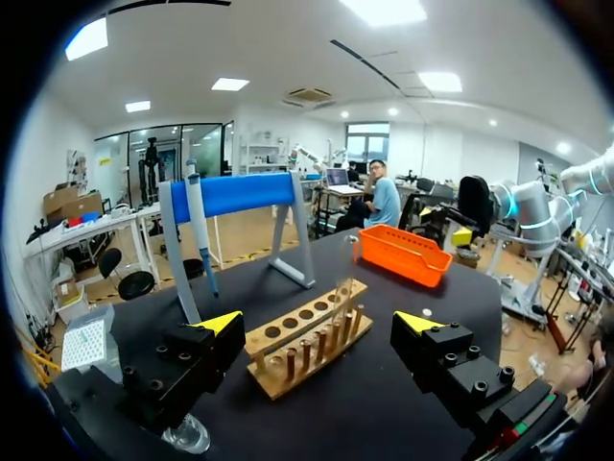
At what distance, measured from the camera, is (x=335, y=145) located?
585.2 centimetres

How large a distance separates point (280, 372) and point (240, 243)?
2.529 metres

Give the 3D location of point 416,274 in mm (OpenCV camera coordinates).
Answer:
(282, 95, 524)

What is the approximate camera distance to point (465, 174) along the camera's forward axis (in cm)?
367.5

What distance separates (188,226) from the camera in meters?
3.124

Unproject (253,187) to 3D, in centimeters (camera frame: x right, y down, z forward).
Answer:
(-12.3, -10.2, 37.3)

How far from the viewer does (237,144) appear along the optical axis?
4.218m

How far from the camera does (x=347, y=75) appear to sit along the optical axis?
246.8cm

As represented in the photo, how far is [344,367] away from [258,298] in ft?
0.813

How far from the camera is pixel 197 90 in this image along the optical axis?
260.2 centimetres

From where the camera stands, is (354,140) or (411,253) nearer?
(411,253)

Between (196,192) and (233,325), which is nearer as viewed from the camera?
(233,325)

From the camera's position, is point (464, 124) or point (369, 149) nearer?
point (464, 124)

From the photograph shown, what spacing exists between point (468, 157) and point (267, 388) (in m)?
5.331

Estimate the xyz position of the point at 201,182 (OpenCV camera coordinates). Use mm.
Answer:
(-198, -99, 300)

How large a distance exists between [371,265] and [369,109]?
15.524ft

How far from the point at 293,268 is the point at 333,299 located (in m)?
0.231

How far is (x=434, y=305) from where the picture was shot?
1.416ft

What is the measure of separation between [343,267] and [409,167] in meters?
5.142

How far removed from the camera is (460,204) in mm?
357

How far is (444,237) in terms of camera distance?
1.378 m

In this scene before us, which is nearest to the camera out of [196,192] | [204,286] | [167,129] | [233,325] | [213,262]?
[233,325]

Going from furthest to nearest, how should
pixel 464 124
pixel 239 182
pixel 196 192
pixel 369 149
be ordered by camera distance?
pixel 369 149 > pixel 464 124 > pixel 239 182 > pixel 196 192
